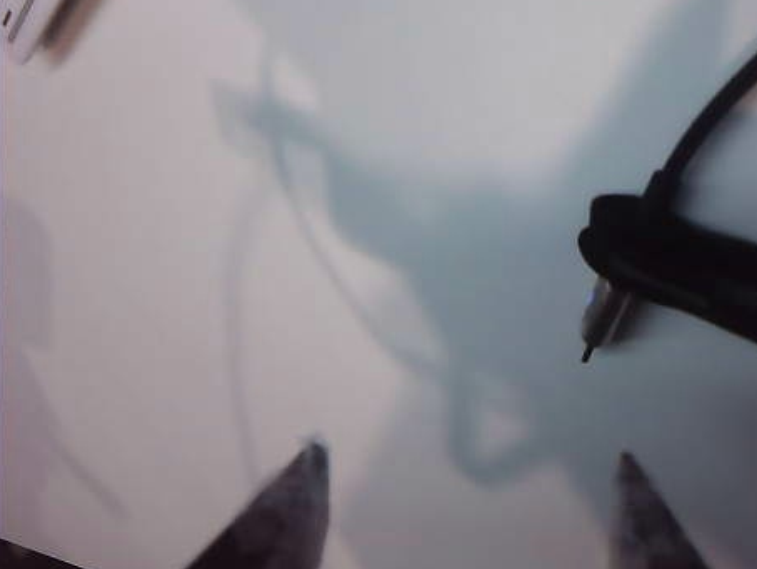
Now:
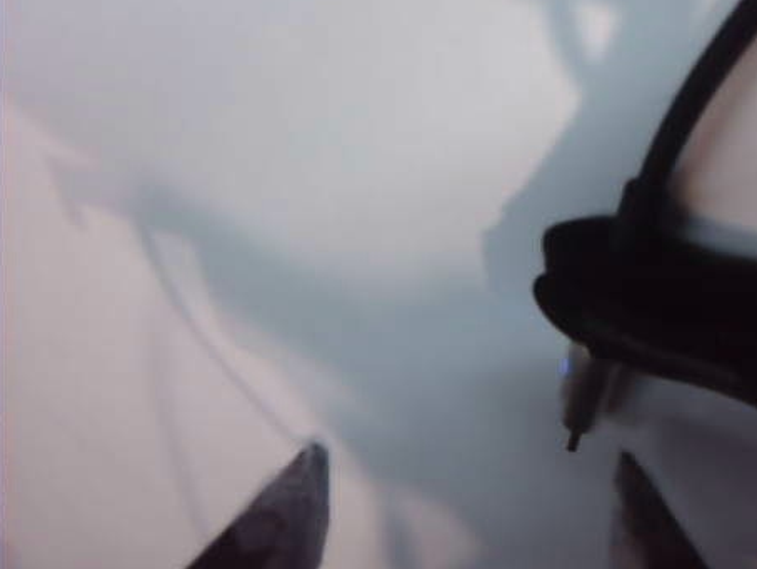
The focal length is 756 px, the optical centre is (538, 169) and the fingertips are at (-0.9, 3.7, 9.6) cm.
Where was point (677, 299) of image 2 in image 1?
[681, 253]
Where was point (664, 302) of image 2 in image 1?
[672, 254]
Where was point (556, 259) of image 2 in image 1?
[596, 218]
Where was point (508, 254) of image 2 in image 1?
[563, 210]
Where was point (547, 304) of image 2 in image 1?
[586, 250]
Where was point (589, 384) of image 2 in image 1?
[606, 309]
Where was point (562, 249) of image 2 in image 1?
[601, 212]
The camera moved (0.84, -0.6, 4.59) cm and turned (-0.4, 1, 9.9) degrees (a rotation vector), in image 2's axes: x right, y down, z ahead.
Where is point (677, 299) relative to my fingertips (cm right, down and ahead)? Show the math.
In image 1: (681, 253)
Lens distortion: small
Corrected for the turn = (681, 253) rotated by (0.4, -1, -9.9) degrees = (679, 223)
Disparity in y = 223 - 299 = -76 px
Pixels from centre = 223 - 169 = 54 px
Depth = (focal length × move down - pixels from centre × move ahead) / disparity = (756 × (-0.6) - 54 × 4.59) / (-76) = (-453.6 - 247.86) / (-76) = -701.46 / (-76) = 9.2 cm
Right of the camera = (x - centre x) × depth / focal length = (677 - 538) × 9.2 / 756 = 1.7 cm
Down from the camera = (y - centre y) × depth / focal length = (299 - 169) × 9.2 / 756 = 1.6 cm
Offset = (right, down, depth) - fingertips = (1.7, 1.6, 9.2) - (-0.9, 3.7, 9.6) = (2.6, -2.1, -0.4) cm
Between the fingers? no
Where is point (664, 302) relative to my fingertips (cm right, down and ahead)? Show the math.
In image 1: (672, 254)
Lens distortion: small
Corrected for the turn = (672, 254) rotated by (0.4, -1, -9.9) degrees = (671, 225)
Disparity in y = 225 - 302 = -77 px
Pixels from centre = 225 - 169 = 56 px
Depth = (focal length × move down - pixels from centre × move ahead) / disparity = (756 × (-0.6) - 56 × 4.59) / (-77) = (-453.6 - 257.04) / (-77) = -710.64 / (-77) = 9.2 cm
Right of the camera = (x - centre x) × depth / focal length = (664 - 538) × 9.2 / 756 = 1.5 cm
Down from the camera = (y - centre y) × depth / focal length = (302 - 169) × 9.2 / 756 = 1.6 cm
Offset = (right, down, depth) - fingertips = (1.5, 1.6, 9.2) - (-0.9, 3.7, 9.6) = (2.4, -2.1, -0.4) cm
Between the fingers? no
